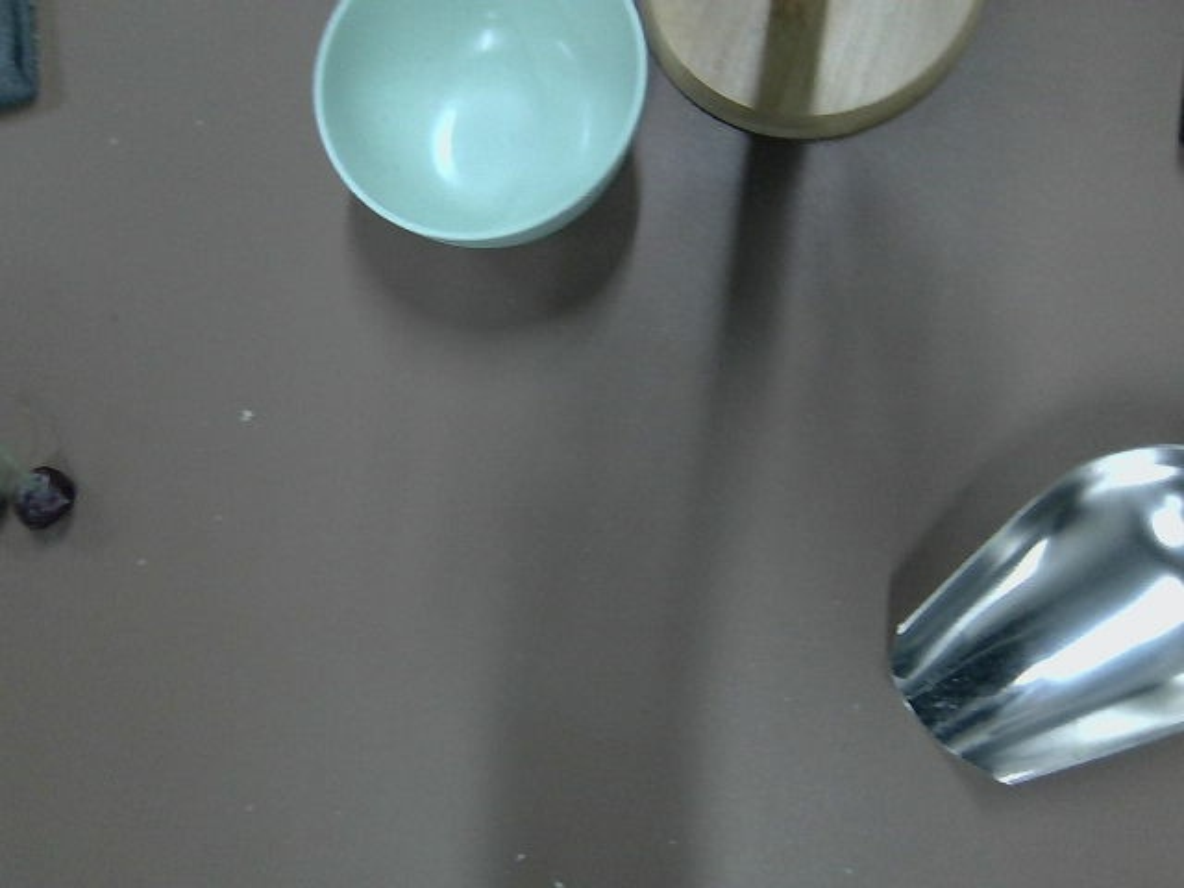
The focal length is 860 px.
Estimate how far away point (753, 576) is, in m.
0.356
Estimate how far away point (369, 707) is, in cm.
37.3
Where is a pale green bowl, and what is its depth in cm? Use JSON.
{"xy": [478, 119], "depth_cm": 38.5}
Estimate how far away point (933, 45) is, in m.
0.358
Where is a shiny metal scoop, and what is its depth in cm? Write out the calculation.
Position in the image: (1038, 665)
Edges: (1037, 498), (1037, 776)
Size in the image = 776 − 498 = 278 px
True size ≈ 10.3 cm
Depth = focal length × true size / size in the image = 860 × 10.3 / 278 = 31.9 cm
